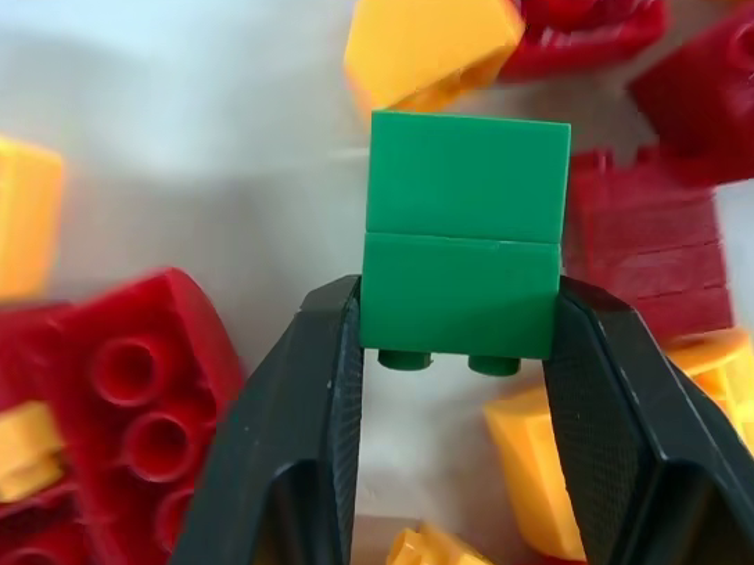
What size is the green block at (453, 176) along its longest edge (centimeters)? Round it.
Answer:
3 cm.
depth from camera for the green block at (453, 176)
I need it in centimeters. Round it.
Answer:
9 cm.
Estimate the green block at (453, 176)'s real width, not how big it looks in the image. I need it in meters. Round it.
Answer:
0.02 m.
